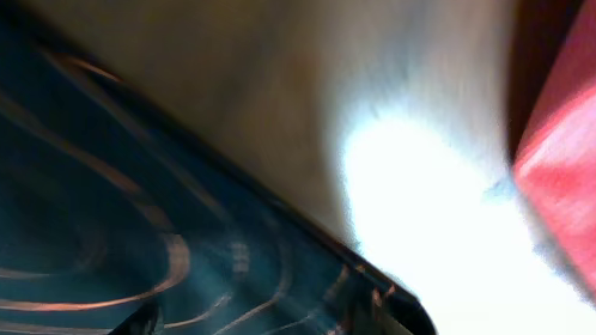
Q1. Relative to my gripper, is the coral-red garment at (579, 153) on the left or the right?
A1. right

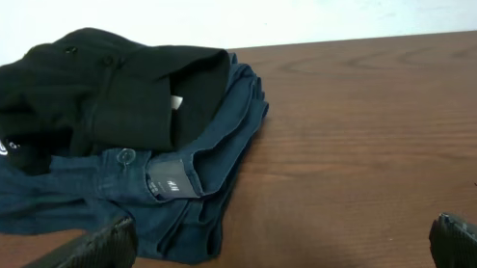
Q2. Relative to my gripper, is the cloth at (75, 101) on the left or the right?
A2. left

